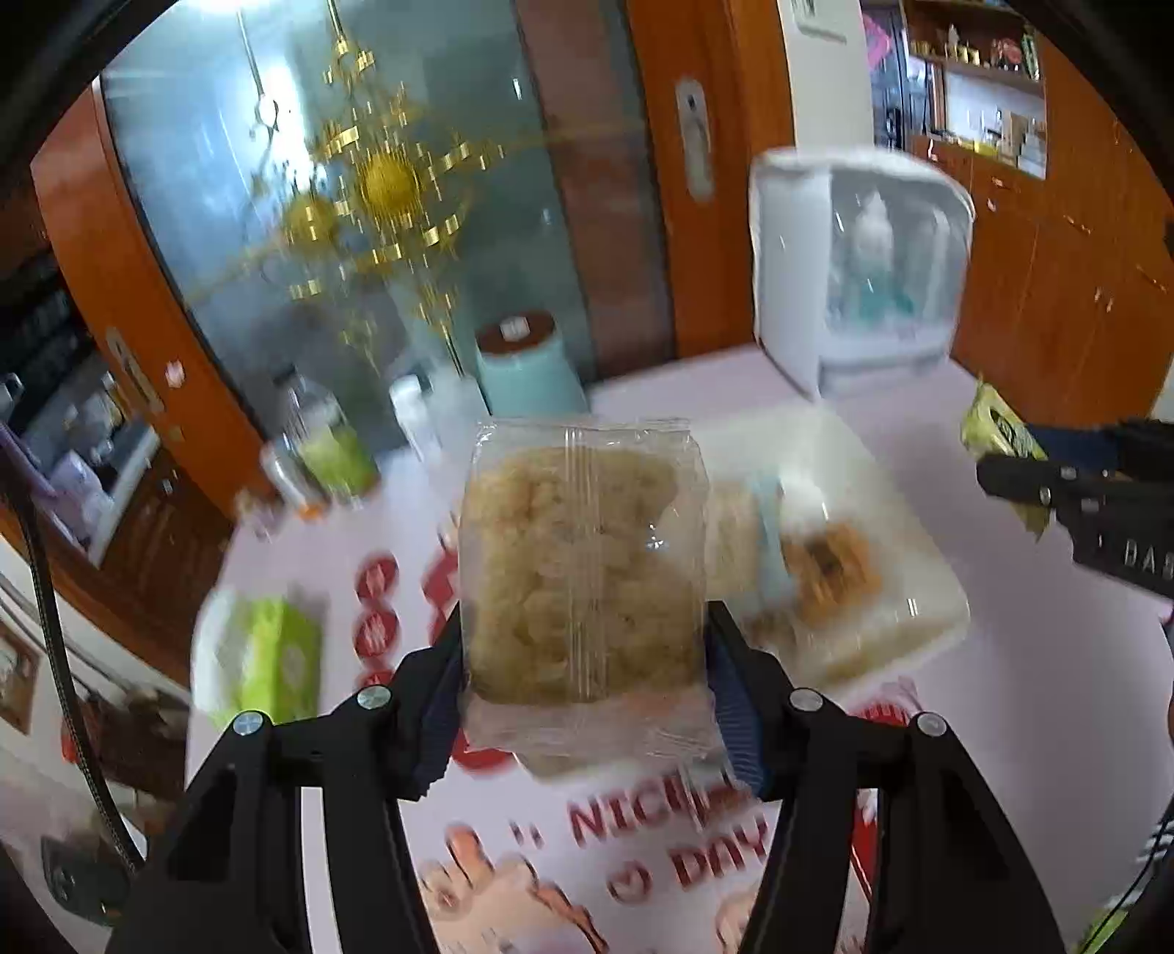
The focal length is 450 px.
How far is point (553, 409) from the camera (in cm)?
48.7
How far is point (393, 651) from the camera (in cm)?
37.8
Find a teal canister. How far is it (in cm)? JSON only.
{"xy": [527, 376], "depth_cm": 44.9}
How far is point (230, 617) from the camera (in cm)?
31.2
